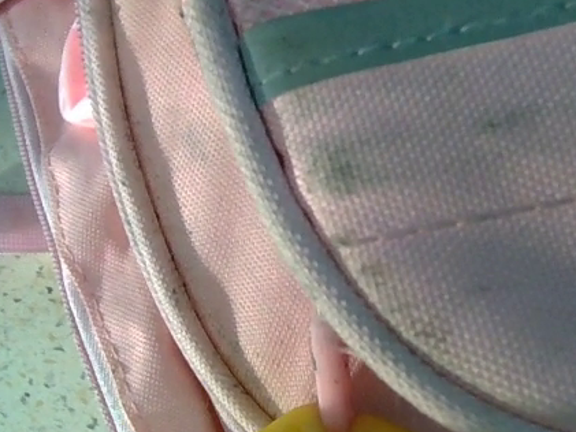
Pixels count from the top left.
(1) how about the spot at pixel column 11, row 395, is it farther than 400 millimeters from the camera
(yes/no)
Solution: No
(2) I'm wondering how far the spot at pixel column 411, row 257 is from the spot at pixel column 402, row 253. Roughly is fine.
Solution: 1 millimeter
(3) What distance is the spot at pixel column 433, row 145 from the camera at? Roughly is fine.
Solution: 63 millimeters
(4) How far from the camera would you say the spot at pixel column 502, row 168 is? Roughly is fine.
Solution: 61 millimeters
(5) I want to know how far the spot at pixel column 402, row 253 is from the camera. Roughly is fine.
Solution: 64 millimeters
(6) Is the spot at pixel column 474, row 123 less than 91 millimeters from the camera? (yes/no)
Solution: Yes
